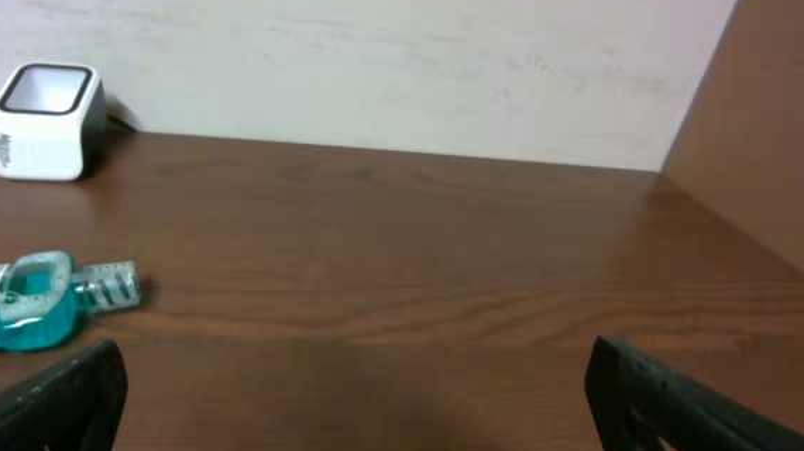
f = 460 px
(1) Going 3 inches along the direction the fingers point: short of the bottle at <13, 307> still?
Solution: yes
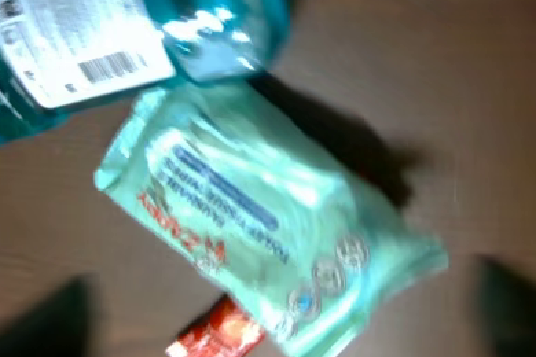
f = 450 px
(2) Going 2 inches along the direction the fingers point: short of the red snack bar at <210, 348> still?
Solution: yes
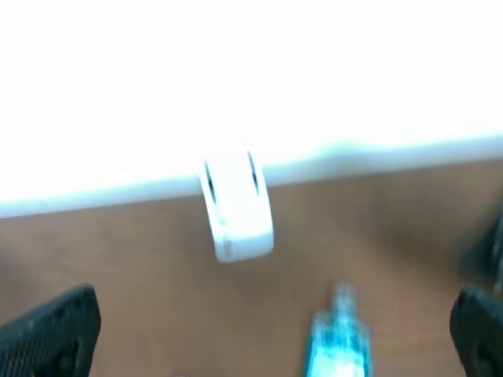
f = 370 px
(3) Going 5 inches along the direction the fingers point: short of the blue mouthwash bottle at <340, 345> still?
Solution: yes
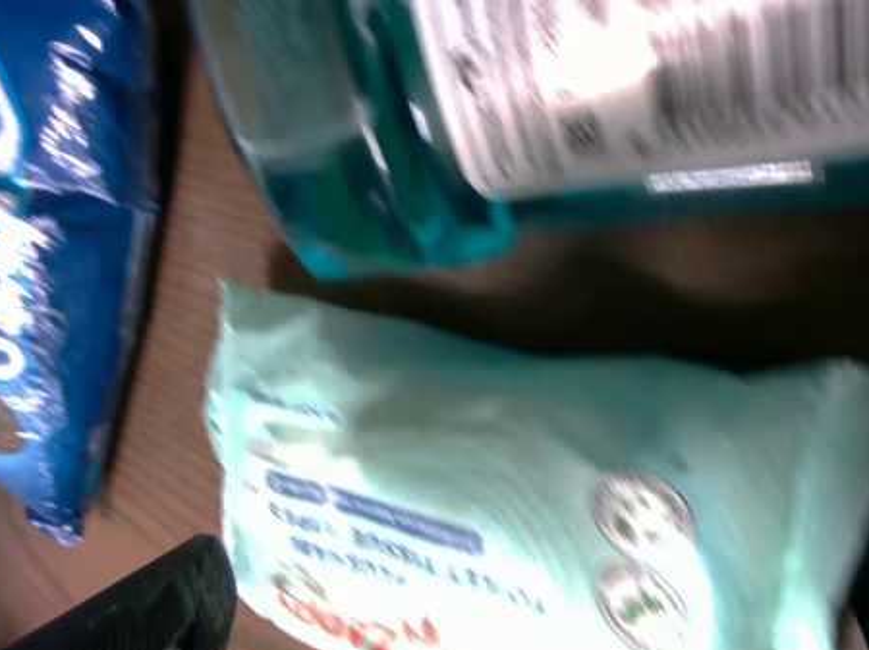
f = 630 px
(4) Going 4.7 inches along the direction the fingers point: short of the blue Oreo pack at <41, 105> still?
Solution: no
